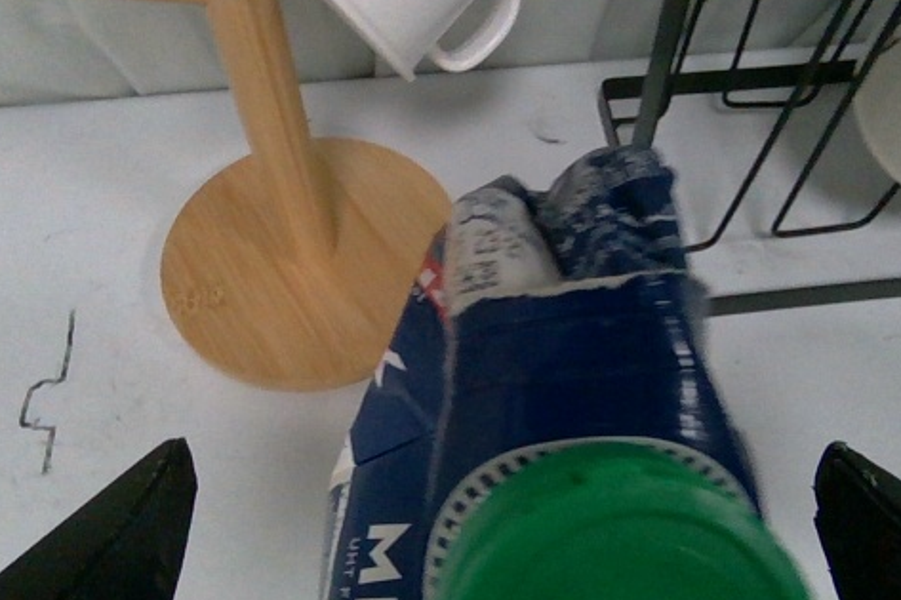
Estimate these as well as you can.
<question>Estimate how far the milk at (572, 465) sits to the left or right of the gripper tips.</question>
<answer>2 mm to the right, roughly.</answer>
